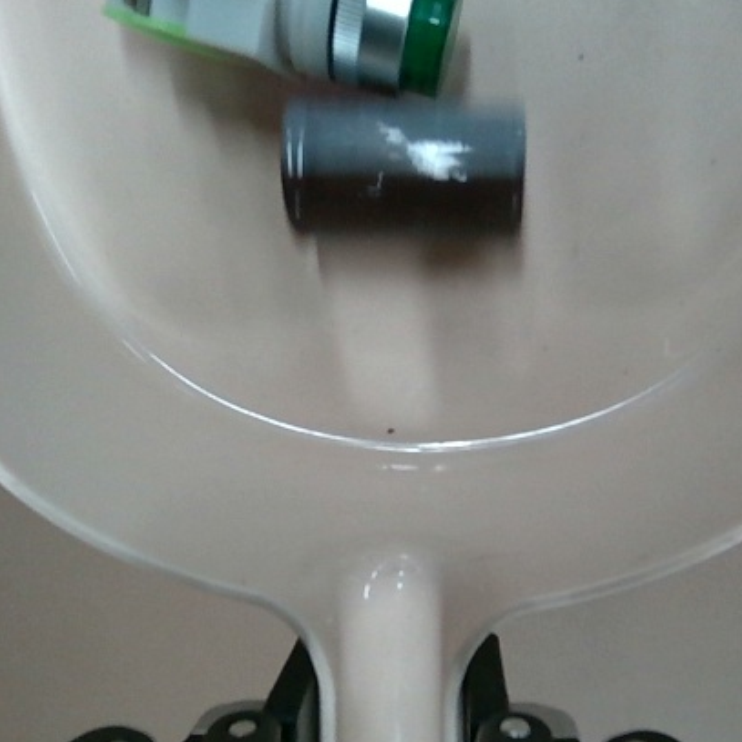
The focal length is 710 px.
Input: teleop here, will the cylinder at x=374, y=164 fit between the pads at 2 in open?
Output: yes
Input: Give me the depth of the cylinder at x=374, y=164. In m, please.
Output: Around 0.162 m.
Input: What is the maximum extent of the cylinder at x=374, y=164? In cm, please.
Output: It comes to about 5.5 cm.
